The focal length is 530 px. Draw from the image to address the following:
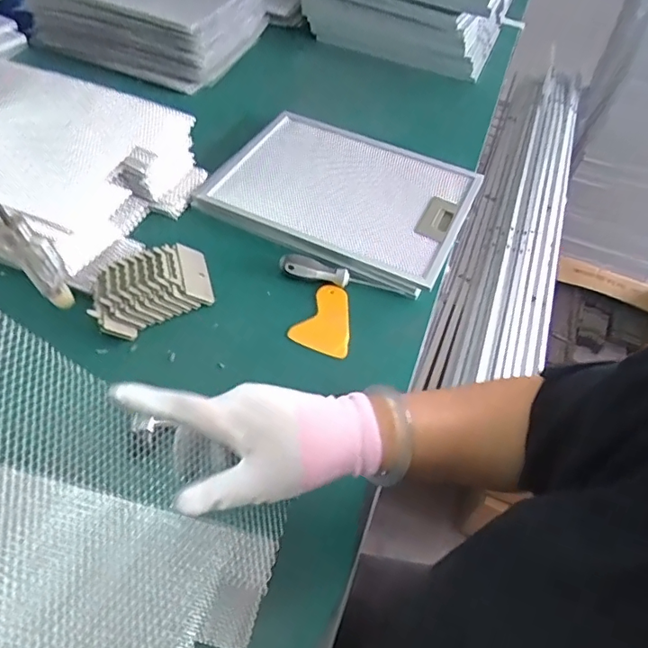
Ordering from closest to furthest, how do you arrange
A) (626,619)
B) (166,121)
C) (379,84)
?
(626,619) < (166,121) < (379,84)

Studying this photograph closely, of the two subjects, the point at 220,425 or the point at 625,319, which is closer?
the point at 220,425

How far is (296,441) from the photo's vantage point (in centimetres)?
36.5

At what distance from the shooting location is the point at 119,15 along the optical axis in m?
0.851

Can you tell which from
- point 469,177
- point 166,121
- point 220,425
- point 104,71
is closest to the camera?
point 220,425

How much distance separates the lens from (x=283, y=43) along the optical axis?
1123 millimetres

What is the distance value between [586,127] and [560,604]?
1.284m

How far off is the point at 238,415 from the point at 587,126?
1.254 metres

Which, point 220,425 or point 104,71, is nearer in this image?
point 220,425

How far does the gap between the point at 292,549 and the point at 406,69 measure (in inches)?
36.90

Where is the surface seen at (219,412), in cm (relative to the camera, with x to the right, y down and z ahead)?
(-7.0, 5.9, 35.4)

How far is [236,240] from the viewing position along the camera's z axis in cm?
72.2

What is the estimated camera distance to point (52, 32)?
926 millimetres

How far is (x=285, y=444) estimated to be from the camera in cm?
36.3

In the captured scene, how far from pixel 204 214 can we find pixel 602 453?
1.946ft

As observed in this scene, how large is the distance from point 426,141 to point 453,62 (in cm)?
23.5

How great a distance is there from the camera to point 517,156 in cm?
129.7

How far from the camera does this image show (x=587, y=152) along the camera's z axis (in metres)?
1.325

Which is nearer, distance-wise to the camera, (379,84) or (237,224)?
(237,224)

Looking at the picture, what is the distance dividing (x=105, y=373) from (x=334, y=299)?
27.9cm

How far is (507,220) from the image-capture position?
1.040 metres

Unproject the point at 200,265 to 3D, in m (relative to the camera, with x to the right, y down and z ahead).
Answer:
(-0.156, -0.074, 0.670)

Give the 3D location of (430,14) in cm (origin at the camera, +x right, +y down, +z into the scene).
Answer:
(19.6, -56.9, 98.0)
